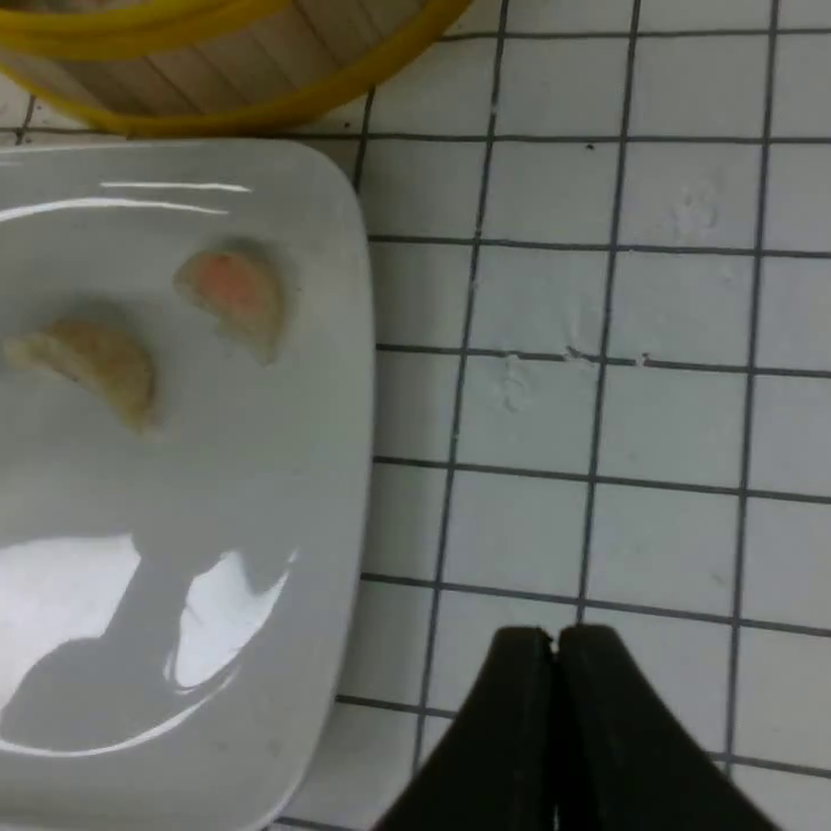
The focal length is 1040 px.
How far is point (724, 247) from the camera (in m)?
0.34
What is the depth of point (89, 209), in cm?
38.0
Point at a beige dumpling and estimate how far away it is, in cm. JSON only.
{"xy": [92, 358], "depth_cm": 35.0}
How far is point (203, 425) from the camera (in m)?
0.36
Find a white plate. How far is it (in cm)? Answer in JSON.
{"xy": [103, 693], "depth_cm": 34.4}
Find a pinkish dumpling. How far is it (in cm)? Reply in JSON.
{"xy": [232, 289], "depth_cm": 34.6}
